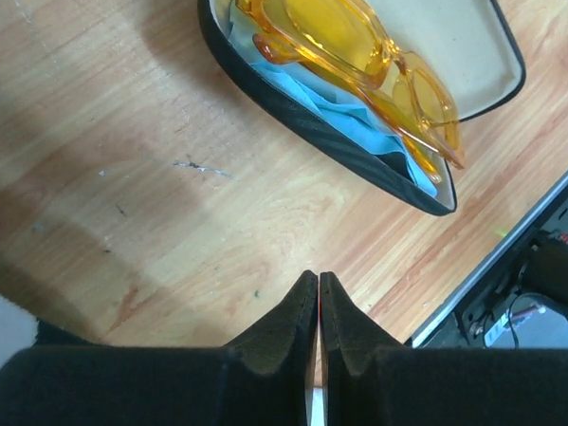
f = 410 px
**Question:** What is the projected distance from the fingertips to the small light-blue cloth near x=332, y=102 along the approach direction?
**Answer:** 5.2 centimeters

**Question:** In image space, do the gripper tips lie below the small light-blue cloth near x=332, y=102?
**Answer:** yes

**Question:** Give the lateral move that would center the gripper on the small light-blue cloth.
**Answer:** right 0.5 centimeters

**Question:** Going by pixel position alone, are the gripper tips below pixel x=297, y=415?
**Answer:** no

